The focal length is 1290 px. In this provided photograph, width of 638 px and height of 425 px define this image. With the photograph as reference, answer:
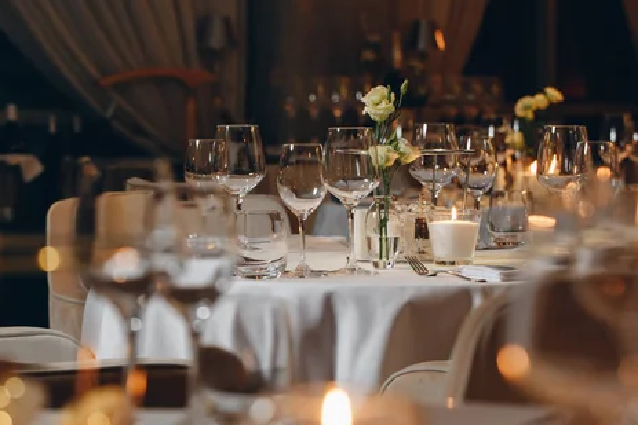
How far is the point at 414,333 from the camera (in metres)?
2.42

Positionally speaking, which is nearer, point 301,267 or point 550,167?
point 301,267

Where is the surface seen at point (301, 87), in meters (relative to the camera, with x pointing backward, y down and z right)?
(-7.93, -0.77, -0.11)

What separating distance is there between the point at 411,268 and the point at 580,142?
0.64 meters

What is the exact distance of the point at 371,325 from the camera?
2.40 meters

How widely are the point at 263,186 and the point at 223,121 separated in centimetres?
211

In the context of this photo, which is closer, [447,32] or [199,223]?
[199,223]

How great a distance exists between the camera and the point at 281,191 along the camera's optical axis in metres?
2.65

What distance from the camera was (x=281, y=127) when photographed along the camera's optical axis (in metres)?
7.85

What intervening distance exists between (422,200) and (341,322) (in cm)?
85

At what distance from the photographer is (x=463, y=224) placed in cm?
267

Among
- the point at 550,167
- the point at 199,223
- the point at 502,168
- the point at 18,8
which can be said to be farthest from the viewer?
the point at 18,8

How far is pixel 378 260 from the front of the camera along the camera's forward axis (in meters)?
2.67

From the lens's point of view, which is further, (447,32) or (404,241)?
(447,32)

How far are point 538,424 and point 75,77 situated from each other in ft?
21.7

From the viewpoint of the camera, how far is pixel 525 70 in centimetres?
881

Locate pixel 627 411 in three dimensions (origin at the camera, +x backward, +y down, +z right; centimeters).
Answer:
(-82, 13, 20)

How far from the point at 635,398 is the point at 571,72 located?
832 centimetres

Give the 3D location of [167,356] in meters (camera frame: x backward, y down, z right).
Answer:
(-2.51, 0.28, -0.30)

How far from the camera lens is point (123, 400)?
2.30 ft

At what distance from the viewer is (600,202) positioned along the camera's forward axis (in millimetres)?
977

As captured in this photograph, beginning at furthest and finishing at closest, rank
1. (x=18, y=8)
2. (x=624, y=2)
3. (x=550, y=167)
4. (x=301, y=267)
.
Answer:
(x=624, y=2) → (x=18, y=8) → (x=550, y=167) → (x=301, y=267)

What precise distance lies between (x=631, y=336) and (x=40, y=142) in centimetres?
689
